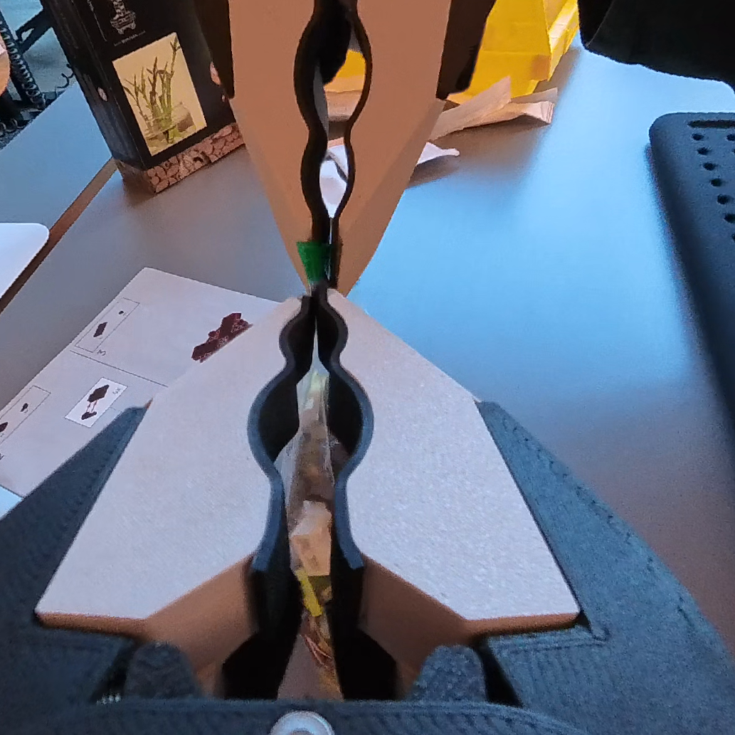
If I'm looking through this camera, how far away is the spot at column 260, row 404 (inches)?
around 3.8 inches
Give me the range from the camera to the spot at column 335, row 472. Report lengths in inches.
around 7.3 inches
Out of the spot at column 134, row 585 and the counter at column 524, row 331, which is closer in?
the spot at column 134, row 585
From where the camera is, is the spot at column 240, row 519 the more distant one compared to the spot at column 707, row 102? Yes or no?
no
What's the depth of the spot at column 21, row 228 in this frame (inches)?
around 19.9 inches
What depth would a depth sensor at the camera report for the spot at column 222, row 677 (inches)?
around 10.0 inches
Work out how far the spot at column 134, row 585 is from the counter at column 524, row 331. Report lengths in inches.
around 13.3 inches
